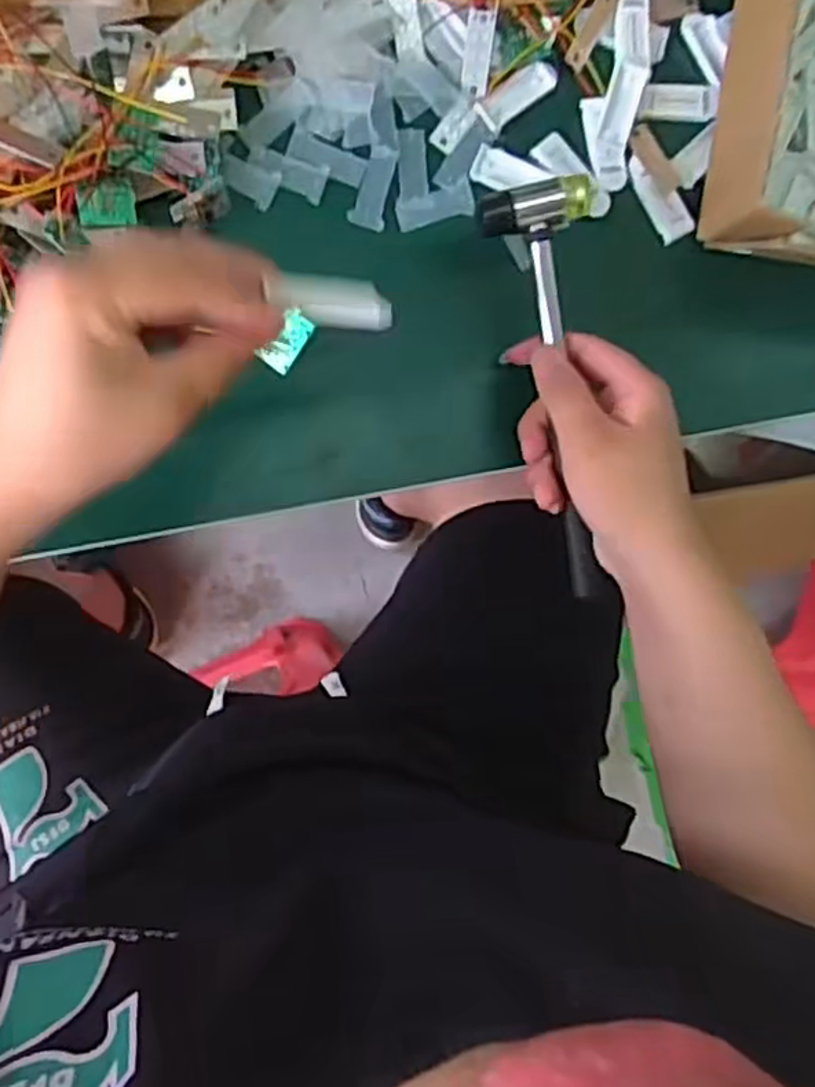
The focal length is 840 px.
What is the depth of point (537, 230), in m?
0.463
